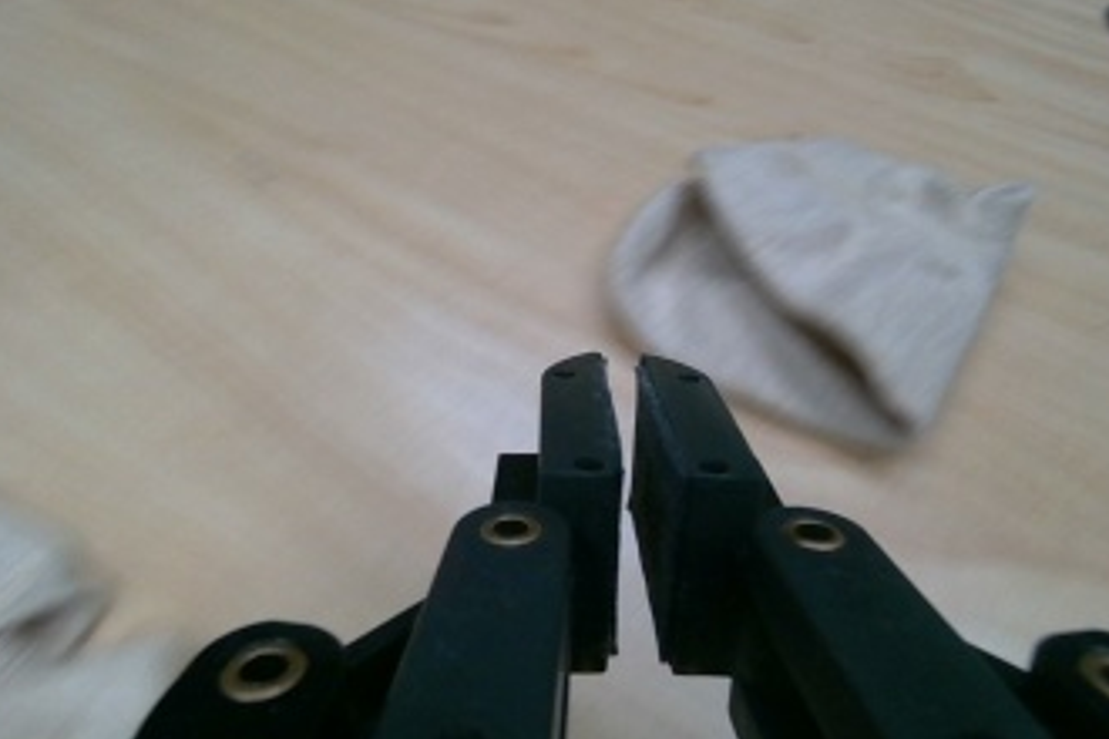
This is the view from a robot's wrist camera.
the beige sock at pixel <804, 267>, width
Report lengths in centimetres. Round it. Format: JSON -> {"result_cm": 9}
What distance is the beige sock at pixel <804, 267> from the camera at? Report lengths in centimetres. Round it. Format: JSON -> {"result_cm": 17}
